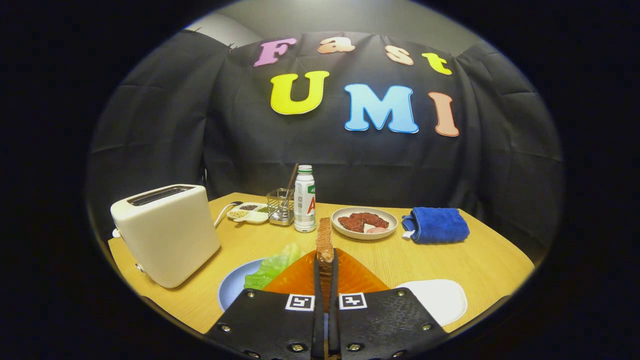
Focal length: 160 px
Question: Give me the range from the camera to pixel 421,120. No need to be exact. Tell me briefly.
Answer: It's about 64 centimetres away.

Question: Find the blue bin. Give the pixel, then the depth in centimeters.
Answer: The camera can't see the blue bin from here.

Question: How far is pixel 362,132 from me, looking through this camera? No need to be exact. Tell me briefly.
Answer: Close to 71 centimetres.

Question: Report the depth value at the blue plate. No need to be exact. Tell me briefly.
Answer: Somewhere near 17 centimetres.

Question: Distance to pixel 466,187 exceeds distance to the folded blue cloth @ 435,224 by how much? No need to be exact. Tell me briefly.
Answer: 30 centimetres.

